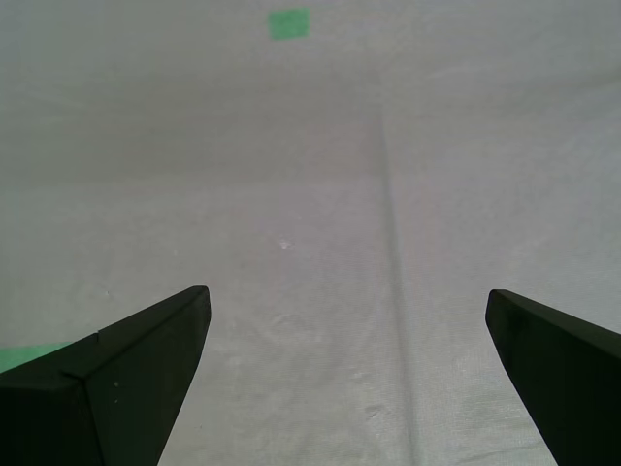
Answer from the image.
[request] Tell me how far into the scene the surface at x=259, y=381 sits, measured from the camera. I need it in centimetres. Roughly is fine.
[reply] Approximately 24 cm.
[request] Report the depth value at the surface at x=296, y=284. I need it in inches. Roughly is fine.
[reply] Approximately 10 in.
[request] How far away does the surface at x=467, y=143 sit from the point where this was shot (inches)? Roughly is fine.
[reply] Approximately 10 in.
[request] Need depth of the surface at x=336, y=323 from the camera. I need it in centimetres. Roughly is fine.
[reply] Approximately 25 cm.
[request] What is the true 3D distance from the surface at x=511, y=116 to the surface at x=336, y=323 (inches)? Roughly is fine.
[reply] Approximately 7 in.
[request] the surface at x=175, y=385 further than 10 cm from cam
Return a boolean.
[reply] False
